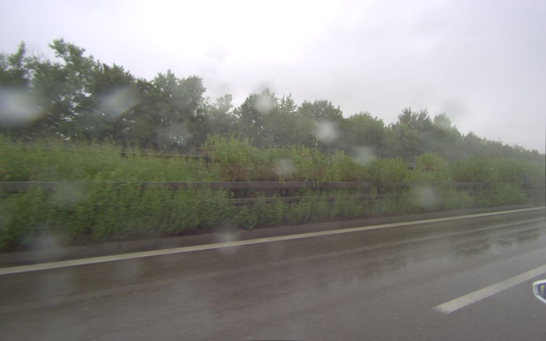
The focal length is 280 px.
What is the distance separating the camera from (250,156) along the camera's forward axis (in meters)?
7.59

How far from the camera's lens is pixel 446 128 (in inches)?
1895

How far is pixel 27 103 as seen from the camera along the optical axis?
73.2 feet

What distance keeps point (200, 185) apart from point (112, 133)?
77.0 feet

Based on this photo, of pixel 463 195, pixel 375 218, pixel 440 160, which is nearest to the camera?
pixel 375 218

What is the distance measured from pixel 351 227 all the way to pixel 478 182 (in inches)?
388

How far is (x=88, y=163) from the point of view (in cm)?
644

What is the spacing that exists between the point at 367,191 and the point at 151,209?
667cm

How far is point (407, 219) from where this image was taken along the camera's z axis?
10182 mm

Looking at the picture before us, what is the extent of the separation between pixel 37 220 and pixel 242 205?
3927 millimetres

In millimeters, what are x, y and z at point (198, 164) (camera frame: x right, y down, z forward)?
(-2301, -218, 8428)

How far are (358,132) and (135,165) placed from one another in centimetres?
3782

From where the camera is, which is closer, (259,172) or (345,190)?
(259,172)

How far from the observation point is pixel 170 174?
683cm

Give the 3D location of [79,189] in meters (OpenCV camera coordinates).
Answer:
(-3.69, 0.30, 5.30)

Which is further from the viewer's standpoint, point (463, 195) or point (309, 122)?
point (309, 122)

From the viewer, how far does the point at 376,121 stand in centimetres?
4528

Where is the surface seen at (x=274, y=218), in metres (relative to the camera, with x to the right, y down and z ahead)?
(-0.01, 1.17, 7.32)

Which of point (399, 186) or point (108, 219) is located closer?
point (108, 219)

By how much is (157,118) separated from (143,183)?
23.1 metres

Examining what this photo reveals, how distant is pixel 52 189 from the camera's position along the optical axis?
210 inches

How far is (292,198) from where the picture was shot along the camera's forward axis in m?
7.86

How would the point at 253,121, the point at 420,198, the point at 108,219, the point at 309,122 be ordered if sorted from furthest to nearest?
the point at 253,121
the point at 309,122
the point at 420,198
the point at 108,219
